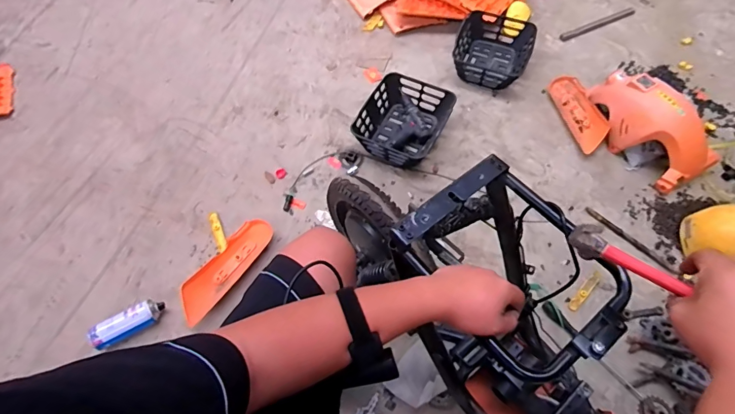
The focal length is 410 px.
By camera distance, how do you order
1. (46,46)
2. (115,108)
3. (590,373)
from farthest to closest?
(46,46) → (115,108) → (590,373)

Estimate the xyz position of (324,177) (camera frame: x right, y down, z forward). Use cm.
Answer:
(-15.1, -10.2, 141.6)

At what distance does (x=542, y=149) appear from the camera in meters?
1.50

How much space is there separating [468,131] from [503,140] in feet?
0.44

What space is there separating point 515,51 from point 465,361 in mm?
1437

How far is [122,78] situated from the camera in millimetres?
1669

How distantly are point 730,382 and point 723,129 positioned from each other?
1779 mm

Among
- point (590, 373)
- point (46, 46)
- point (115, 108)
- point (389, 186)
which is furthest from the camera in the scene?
point (46, 46)

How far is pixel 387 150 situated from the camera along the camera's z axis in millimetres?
1420

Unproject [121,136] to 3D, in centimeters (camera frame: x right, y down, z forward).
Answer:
(-92.0, -26.2, 151.8)

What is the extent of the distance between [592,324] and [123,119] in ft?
5.53

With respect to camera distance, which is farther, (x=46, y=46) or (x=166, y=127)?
(x=46, y=46)

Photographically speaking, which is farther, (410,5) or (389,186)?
(410,5)

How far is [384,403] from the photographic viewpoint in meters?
1.05

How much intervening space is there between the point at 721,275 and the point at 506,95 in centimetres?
142.2

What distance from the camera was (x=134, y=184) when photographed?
4.601 ft

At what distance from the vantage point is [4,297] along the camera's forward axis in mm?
1184

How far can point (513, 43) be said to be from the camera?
70.31 inches

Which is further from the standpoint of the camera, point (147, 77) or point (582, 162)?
point (147, 77)

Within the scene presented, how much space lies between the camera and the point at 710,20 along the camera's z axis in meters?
1.99

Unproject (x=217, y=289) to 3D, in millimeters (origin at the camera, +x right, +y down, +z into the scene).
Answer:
(-439, 243, 1190)

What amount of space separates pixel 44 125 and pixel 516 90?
1819 mm

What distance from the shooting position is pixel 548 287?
4.004 feet
